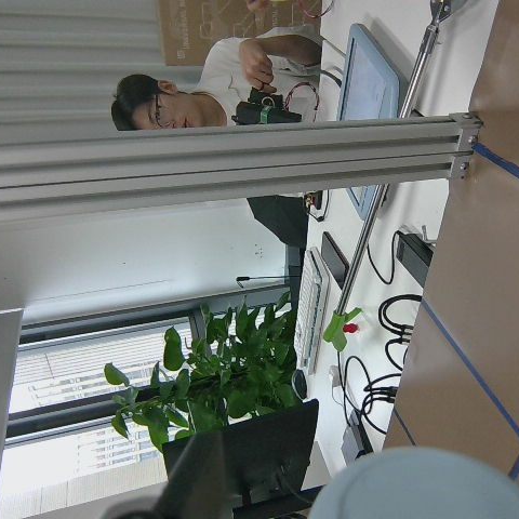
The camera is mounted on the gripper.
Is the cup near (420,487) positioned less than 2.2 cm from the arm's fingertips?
No

